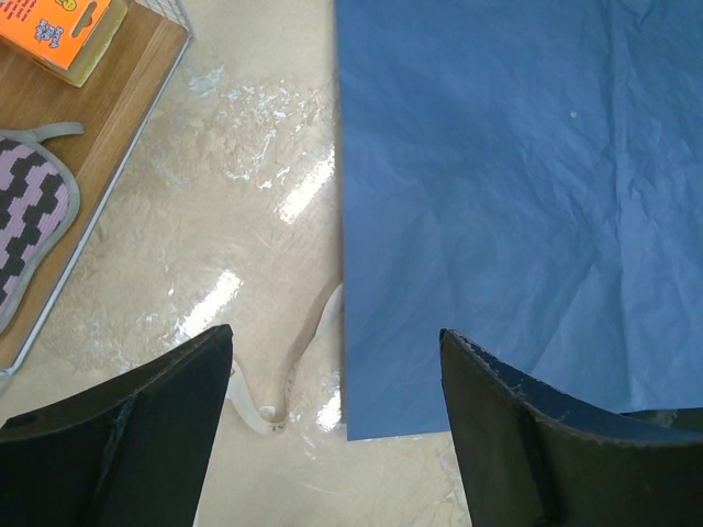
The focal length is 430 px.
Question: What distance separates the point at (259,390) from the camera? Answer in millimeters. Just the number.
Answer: 348

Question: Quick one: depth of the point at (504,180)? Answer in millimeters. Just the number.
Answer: 377

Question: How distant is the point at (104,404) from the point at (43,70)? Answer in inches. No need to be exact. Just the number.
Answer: 13

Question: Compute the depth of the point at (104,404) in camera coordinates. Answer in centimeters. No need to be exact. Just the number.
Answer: 8

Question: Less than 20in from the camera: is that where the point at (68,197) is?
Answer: yes

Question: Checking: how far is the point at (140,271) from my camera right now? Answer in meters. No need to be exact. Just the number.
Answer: 0.34

